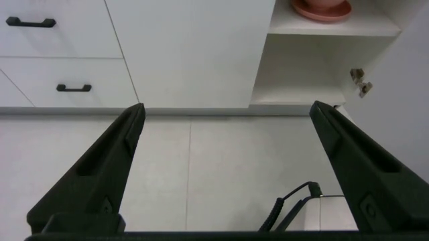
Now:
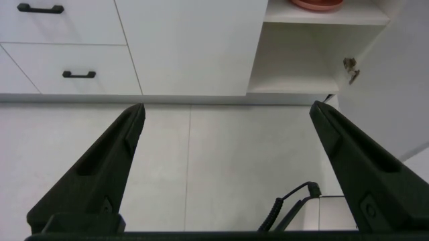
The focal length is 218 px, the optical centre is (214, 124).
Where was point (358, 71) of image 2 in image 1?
[368, 83]
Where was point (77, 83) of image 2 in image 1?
[72, 96]
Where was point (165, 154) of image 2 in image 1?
[165, 170]
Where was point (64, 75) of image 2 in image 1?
[58, 88]
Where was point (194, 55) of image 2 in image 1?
[194, 68]
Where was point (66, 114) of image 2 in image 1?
[62, 126]
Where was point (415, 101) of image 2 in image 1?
out of view
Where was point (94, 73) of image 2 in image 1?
[89, 86]
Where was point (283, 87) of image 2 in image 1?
[288, 98]
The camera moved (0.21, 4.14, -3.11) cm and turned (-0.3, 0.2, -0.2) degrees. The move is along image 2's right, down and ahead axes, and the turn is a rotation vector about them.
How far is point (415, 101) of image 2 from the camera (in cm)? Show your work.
Match in image 1: out of view, so can't triangulate
Depth ≈ 53.1 cm
